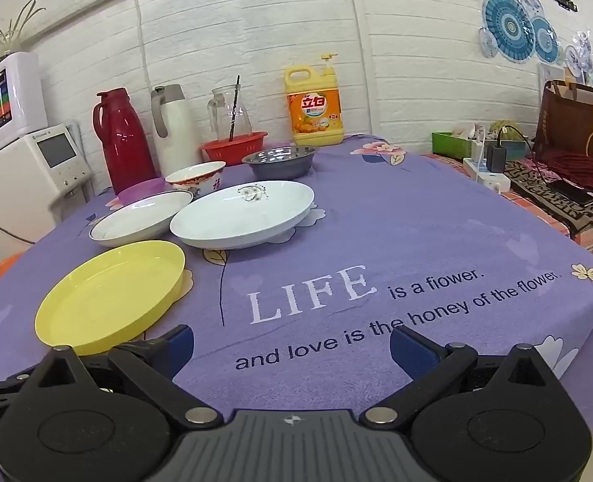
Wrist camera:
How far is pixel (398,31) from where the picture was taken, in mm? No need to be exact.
785 millimeters.

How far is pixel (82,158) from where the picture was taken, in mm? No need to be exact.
816 millimeters.

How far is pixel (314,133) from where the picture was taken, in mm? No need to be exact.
810 millimeters.

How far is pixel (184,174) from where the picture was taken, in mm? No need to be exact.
550 millimeters.

